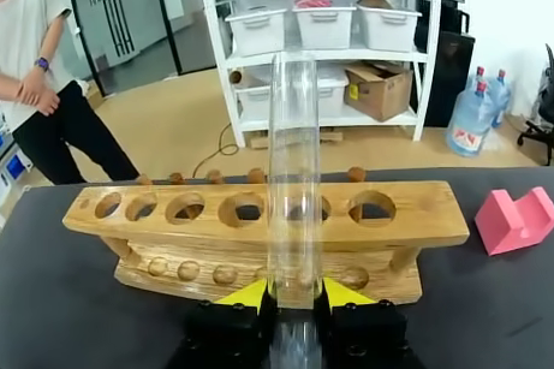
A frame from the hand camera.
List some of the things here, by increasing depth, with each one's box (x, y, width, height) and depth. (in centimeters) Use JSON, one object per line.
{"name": "wooden test tube rack", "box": [64, 181, 405, 123], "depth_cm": 10.8}
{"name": "white plastic storage bin", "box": [358, 6, 63, 46], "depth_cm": 102.2}
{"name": "white plastic storage bin", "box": [293, 6, 62, 43], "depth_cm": 104.3}
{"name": "white plastic storage bin", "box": [226, 8, 61, 48], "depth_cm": 106.4}
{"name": "white metal shelf", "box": [225, 46, 203, 24], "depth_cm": 117.8}
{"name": "large blue water bottle", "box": [447, 81, 49, 75], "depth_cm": 118.5}
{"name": "cardboard box", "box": [345, 61, 67, 60], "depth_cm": 125.8}
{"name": "white plastic storage bin", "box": [317, 65, 32, 53], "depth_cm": 131.0}
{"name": "large blue water bottle", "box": [488, 70, 23, 59], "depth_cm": 137.3}
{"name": "white metal shelf", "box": [240, 103, 177, 29], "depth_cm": 149.1}

